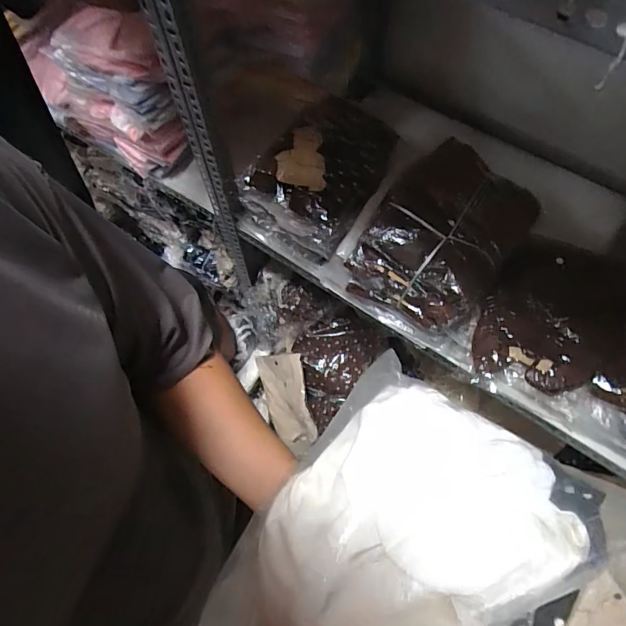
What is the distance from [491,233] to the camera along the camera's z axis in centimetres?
73.6

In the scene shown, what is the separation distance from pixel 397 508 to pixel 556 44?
3.697 ft

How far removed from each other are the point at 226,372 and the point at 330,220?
1.659ft

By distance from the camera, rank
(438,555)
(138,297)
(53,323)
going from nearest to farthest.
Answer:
(53,323) < (438,555) < (138,297)

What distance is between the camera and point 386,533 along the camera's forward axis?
264 millimetres

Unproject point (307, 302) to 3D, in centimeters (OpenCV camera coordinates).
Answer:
(-1.4, -2.8, 108.3)

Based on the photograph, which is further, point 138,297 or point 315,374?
point 315,374

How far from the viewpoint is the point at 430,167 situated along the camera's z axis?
2.716 feet

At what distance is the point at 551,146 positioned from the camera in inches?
48.57

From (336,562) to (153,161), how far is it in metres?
1.06

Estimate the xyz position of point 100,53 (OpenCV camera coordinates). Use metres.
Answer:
(-0.474, -0.581, 0.952)

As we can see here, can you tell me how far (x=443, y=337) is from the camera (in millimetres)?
809

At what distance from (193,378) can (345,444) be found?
0.498 ft

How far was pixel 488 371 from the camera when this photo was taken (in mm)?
730

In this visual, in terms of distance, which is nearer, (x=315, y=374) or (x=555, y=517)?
(x=555, y=517)

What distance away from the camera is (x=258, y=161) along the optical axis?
92.8 cm

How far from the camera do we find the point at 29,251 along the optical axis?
0.22 metres

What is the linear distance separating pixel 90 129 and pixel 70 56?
0.20 meters

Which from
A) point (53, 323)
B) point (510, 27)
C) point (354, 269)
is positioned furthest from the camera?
point (510, 27)

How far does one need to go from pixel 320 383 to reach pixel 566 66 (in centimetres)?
100.5

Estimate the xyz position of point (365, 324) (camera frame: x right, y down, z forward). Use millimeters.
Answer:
(146, 32, 1182)

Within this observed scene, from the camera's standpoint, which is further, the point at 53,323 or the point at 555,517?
the point at 555,517

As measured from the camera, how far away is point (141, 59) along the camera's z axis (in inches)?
36.48
